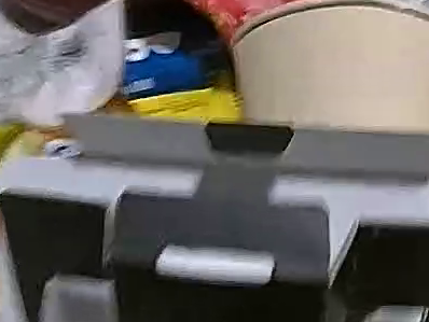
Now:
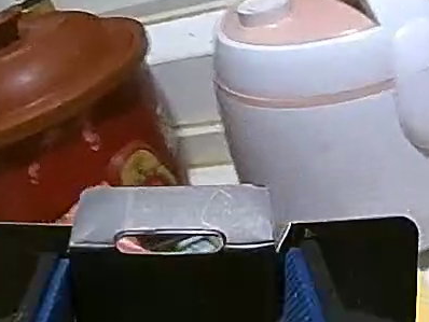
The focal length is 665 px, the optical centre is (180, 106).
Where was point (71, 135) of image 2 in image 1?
out of view
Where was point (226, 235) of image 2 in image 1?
moved
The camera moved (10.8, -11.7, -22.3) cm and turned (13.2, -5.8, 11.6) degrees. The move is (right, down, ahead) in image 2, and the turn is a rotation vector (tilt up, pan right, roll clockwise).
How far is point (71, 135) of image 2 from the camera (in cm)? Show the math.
Same point in image 1: out of view, so can't triangulate
Estimated depth ≈ 50.3 cm
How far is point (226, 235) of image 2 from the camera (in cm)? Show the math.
Same point in image 1: it moved, so can't triangulate
Estimated depth ≈ 11.7 cm
